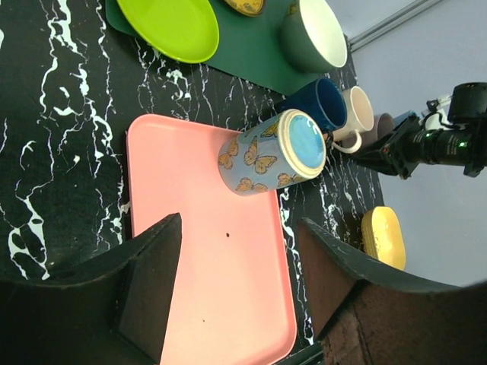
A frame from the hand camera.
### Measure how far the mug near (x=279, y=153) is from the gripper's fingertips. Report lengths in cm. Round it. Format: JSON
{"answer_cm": 18}

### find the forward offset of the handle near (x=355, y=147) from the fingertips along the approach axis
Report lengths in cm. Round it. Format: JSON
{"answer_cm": 32}

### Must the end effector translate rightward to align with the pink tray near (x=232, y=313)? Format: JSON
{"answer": false}

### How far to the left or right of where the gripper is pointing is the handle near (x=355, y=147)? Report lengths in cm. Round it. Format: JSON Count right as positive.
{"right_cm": 20}

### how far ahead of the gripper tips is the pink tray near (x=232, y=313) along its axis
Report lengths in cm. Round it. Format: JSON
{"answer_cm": 3}

